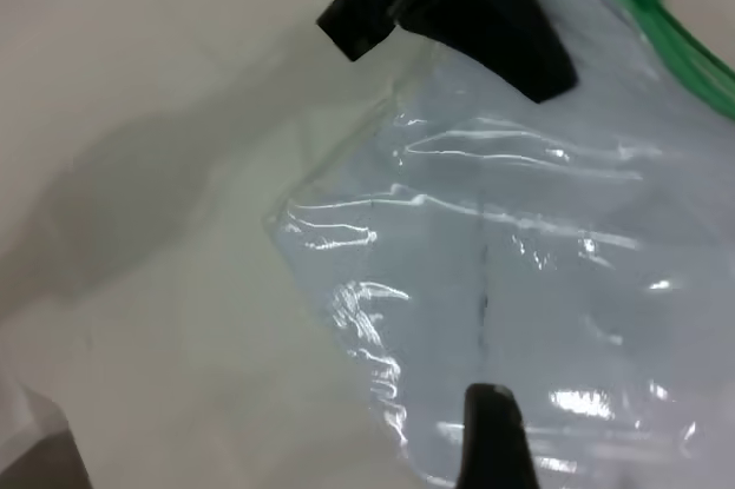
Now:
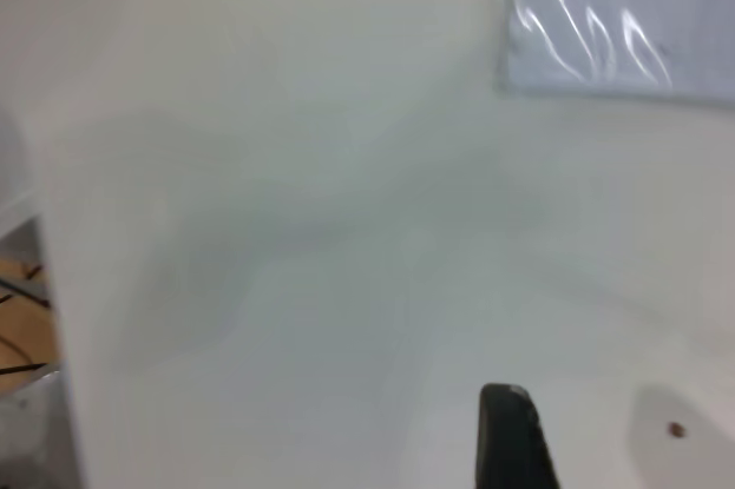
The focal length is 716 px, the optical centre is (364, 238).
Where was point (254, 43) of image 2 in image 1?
[273, 297]
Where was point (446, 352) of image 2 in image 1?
hidden
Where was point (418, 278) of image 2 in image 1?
[442, 437]
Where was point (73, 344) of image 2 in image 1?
out of view
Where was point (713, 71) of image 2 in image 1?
[590, 269]
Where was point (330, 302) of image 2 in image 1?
[379, 472]
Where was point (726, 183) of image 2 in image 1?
[619, 331]
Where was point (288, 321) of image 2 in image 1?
out of view
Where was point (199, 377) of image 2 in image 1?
out of view
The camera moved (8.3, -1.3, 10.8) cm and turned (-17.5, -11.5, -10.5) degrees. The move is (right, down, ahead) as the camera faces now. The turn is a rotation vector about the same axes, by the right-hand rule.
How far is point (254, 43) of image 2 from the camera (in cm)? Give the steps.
Same point in image 1: (273, 297)
Lens distortion: small
Corrected for the turn = (273, 297) rotated by (17.5, 11.5, 10.5) degrees = (428, 72)
Parallax in x = 428 - 254 = 174 px
Pixels from centre = 428 - 364 = 64 px
Depth = (focal length · move right - pixels from centre · move ahead) / parallax = (716 · 8.3 - 64 · 10.8) / 174 = (5942.8 - 691.2) / 174 = 5251.6 / 174 = 30.2 cm
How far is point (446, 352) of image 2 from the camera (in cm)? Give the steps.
Same point in image 1: hidden, so can't triangulate
Depth ≈ 24.1 cm
